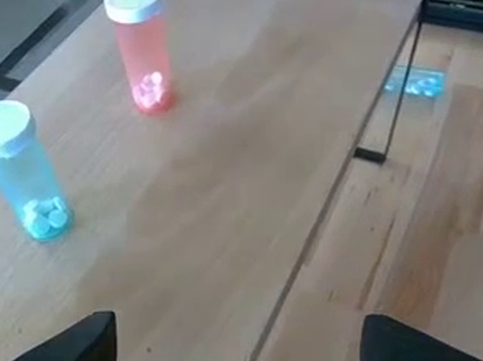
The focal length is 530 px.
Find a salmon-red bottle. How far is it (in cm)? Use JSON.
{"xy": [133, 4], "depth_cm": 24.4}
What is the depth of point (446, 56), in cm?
52.0
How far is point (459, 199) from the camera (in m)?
0.418
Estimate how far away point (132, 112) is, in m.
0.288
